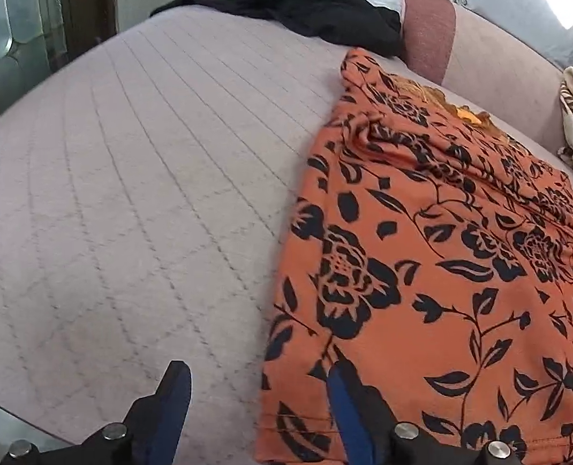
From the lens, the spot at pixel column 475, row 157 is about 11.6 inches away.
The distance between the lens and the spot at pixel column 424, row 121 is 12.9 inches.
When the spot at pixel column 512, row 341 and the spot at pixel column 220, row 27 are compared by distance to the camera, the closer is the spot at pixel column 512, row 341.
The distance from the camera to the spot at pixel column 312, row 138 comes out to 10.8 inches.
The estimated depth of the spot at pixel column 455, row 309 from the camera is 6.9 inches.
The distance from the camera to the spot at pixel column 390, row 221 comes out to 8.2 inches.
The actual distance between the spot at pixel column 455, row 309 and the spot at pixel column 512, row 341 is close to 2.0 inches.
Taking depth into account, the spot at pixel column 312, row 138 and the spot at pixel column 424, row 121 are 5.8 inches apart.
